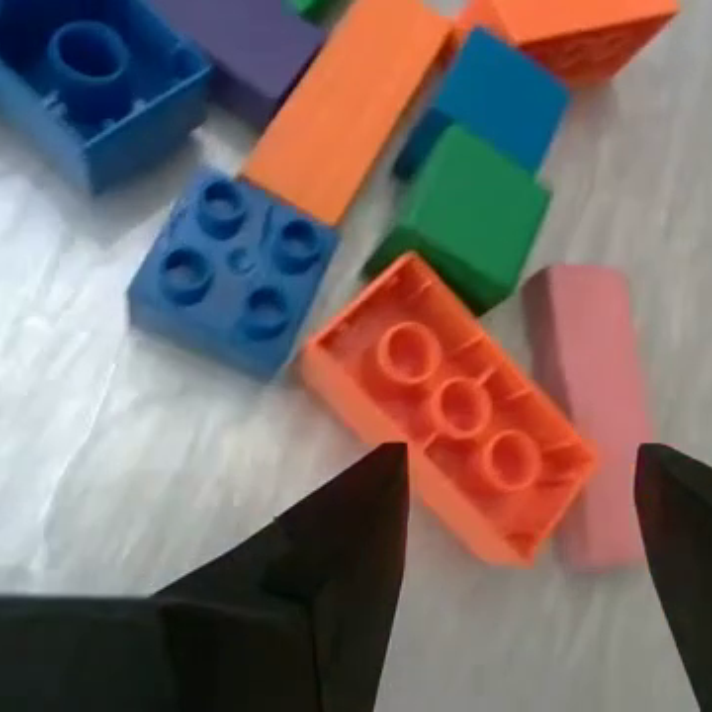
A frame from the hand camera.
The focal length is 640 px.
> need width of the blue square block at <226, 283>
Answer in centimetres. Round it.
Measured across, the blue square block at <226, 283> comes to 3 centimetres.
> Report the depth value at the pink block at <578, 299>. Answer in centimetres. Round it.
Looking through the camera, the pink block at <578, 299> is about 17 centimetres away.
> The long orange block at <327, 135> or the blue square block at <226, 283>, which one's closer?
Comparing the blue square block at <226, 283> and the long orange block at <327, 135>, the smaller distance from the camera belongs to the blue square block.
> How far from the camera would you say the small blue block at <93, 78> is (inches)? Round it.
The depth of the small blue block at <93, 78> is 5 inches.
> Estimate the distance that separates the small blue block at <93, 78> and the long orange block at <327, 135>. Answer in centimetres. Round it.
The vector from the small blue block at <93, 78> to the long orange block at <327, 135> has a length of 5 centimetres.
